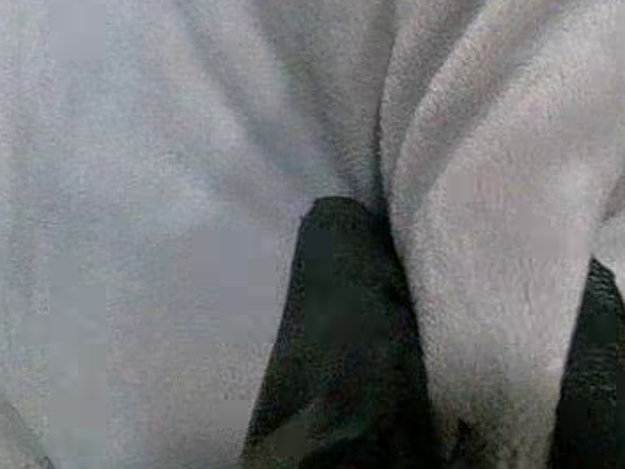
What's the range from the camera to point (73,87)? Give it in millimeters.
Depth: 112 mm.
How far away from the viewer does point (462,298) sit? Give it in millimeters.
About 61 mm from the camera.
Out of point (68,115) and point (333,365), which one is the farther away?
It's point (68,115).
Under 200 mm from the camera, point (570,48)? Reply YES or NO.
YES
